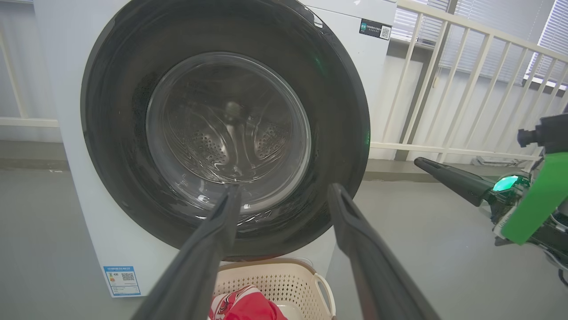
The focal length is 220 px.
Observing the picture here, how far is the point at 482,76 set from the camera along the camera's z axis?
5.298 ft

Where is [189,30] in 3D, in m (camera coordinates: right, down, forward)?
(-0.150, -0.222, 0.329)

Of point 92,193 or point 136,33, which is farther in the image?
point 92,193

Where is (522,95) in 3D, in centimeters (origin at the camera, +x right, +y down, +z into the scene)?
(204.8, -66.7, 174.9)

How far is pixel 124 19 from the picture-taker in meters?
0.30

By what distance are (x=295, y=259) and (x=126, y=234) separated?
428 mm

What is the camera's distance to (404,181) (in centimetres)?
163.9

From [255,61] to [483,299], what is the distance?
1.05 meters

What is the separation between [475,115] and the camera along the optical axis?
175.7 cm

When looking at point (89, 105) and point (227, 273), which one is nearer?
point (89, 105)

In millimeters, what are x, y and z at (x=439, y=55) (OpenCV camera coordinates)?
(1107, -841, 1504)

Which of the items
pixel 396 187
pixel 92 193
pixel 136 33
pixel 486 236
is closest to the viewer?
pixel 136 33

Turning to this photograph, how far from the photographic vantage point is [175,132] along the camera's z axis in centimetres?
46.9

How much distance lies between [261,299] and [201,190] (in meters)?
0.29

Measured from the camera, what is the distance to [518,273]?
86.9cm

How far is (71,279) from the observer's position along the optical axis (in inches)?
24.10

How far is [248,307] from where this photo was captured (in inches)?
18.11

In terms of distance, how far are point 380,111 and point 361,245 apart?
5.710ft

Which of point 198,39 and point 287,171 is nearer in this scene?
point 198,39

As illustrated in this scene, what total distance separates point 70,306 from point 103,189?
0.40m

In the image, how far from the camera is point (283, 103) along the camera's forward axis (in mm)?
442

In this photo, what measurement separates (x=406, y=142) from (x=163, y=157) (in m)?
1.83

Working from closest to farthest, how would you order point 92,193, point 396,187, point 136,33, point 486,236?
point 136,33, point 92,193, point 486,236, point 396,187
